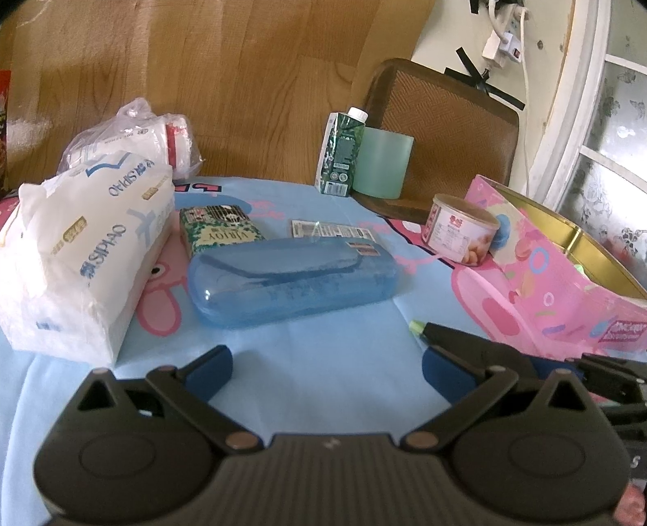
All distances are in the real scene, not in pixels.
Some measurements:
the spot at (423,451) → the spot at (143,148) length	36 centimetres
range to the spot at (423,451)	5 centimetres
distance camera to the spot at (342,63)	39 centimetres
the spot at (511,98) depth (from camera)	47 centimetres
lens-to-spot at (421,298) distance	23 centimetres
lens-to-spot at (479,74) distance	43 centimetres
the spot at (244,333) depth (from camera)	16 centimetres
